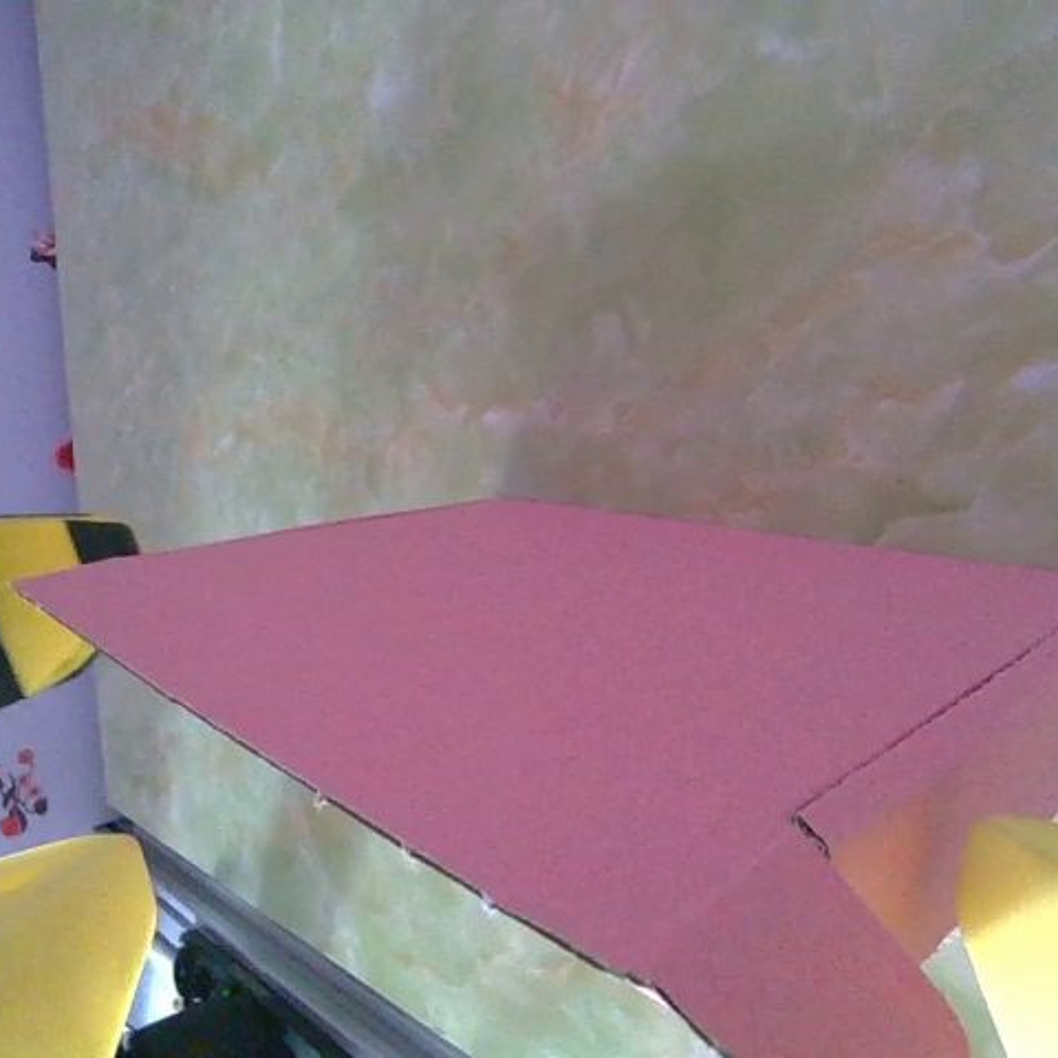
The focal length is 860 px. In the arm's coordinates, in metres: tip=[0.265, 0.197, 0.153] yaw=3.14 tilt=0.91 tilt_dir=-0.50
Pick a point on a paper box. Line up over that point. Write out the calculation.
Paper box: at (710, 750)
Going straight down, the gripper lands at: (1032, 665)
Error right in the image ≈ 0.007 m, ignoring height (the point only appears left of the landing spot because of the viewpoint)
Error up in the image ≈ 0.010 m, ignoring height (the point only appears below the landing spot because of the viewpoint)
Image right, in the arm's axes = (cos(yaw), sin(yaw)) = (cos(3.14), sin(3.14)) = (-1.000, 0.002)
Image up, in the arm's axes = (-sin(yaw), cos(yaw)) = (-0.002, -1.000)
Move = error right × image right + error up × image up = 0.007 × (-1.000, 0.002) + 0.010 × (-0.002, -1.000) = (-0.007, -0.010) m
New position = tip + move = (0.265, 0.197) + (-0.007, -0.010) = (0.258, 0.187) m
Length of the move = √((-0.007)² + (-0.010)²) = 0.012 m
Lined up before the move (within 0.02 m)? 0.012 < 0.02, so yes
